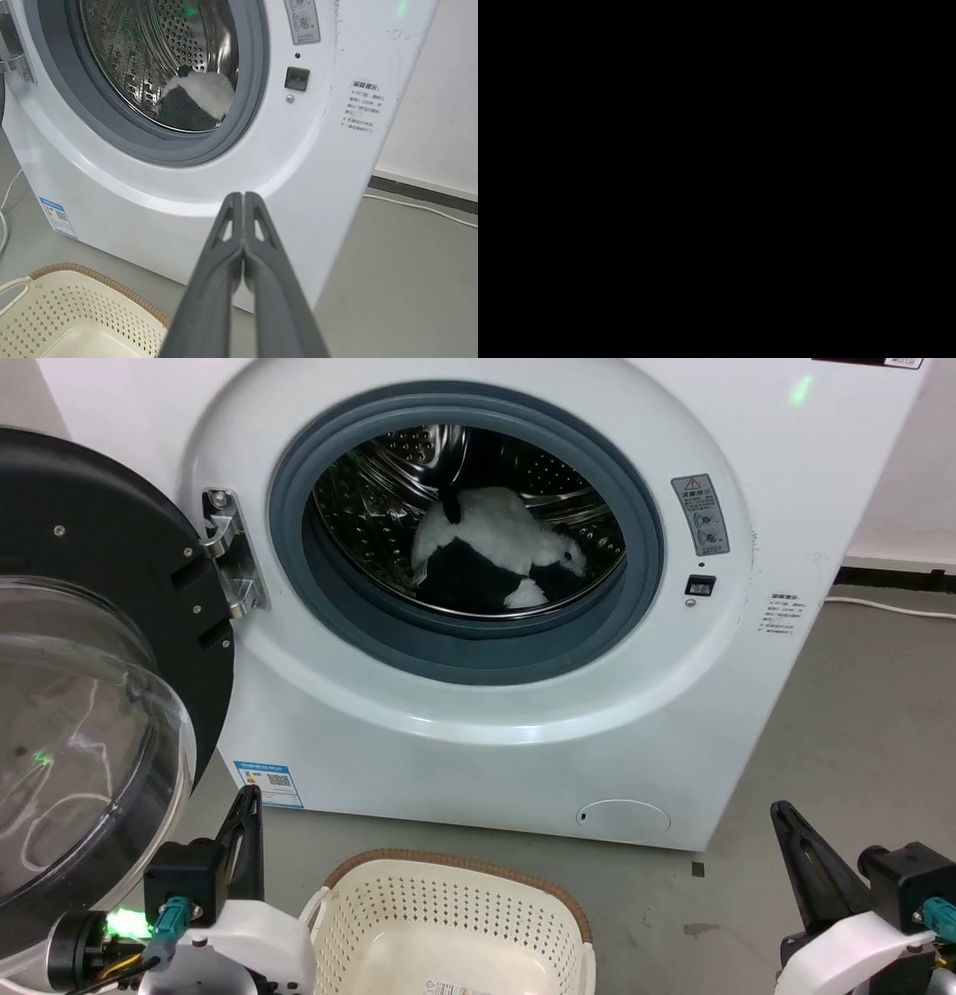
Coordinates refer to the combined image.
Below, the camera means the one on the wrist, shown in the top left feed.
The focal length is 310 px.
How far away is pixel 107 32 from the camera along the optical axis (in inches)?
19.94

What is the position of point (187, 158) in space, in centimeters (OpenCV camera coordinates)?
(-7.3, -3.0, 42.9)

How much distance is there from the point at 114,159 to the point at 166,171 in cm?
10.2

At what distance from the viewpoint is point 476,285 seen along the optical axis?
677 millimetres

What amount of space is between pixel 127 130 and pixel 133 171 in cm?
6.7

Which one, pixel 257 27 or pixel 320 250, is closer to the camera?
pixel 257 27

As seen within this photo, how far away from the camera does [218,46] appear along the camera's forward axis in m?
0.684

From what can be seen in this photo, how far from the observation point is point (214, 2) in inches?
24.30

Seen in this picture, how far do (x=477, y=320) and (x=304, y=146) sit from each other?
60.5 centimetres

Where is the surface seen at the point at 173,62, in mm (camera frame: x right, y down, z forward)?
(-141, -251, 654)

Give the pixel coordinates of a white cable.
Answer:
[468,224]

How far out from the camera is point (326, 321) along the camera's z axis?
1.982 feet

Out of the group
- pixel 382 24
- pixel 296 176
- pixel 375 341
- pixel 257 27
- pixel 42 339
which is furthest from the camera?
pixel 375 341

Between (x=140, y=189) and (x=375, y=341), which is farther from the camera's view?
(x=375, y=341)

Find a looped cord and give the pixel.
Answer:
(7, 230)

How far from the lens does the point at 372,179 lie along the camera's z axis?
35.96 inches

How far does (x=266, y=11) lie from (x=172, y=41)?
418 mm

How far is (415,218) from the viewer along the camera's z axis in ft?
2.751

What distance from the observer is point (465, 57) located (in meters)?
0.666
